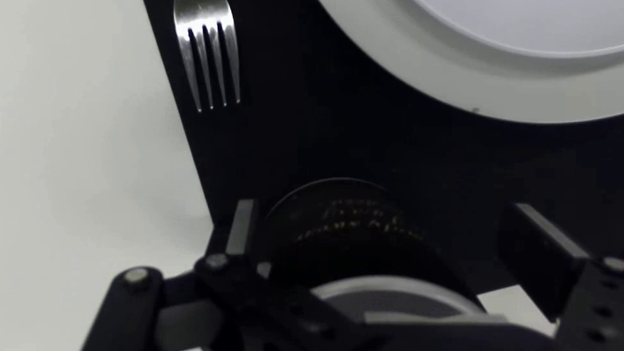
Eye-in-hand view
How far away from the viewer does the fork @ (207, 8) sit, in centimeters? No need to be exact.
19 centimeters
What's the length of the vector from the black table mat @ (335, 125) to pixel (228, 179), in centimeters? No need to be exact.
6 centimeters
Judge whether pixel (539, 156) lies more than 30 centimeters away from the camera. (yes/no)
No
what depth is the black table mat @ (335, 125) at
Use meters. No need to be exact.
0.21 meters
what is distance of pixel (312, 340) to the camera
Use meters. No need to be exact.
0.08 meters
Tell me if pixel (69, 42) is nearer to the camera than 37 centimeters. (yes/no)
Yes
